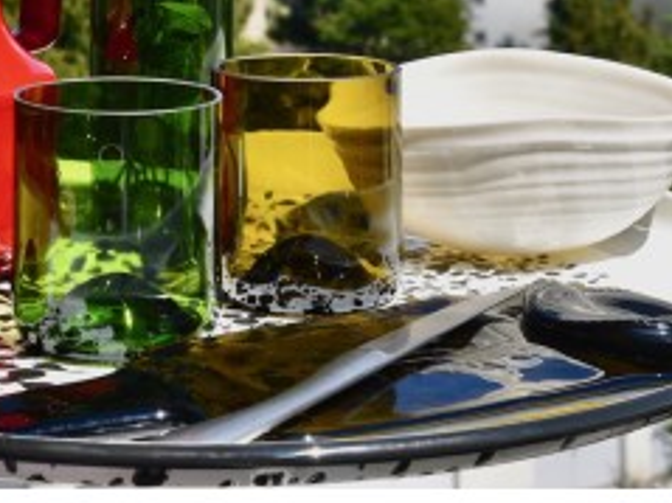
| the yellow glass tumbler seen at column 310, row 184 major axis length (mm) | 99 |
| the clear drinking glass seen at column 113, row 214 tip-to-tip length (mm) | 102 |
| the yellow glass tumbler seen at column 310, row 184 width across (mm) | 70 |
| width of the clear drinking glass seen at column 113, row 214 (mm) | 71 |
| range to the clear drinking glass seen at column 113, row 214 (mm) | 870 |
